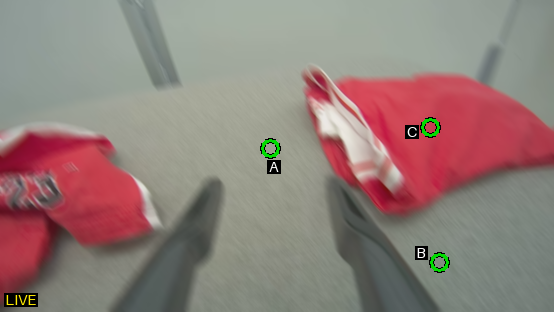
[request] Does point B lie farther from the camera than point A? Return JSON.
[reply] {"estimate": false}
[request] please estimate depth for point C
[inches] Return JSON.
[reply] {"estimate_in": 8.5}
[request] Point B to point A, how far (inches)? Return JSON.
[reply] {"estimate_in": 6.1}
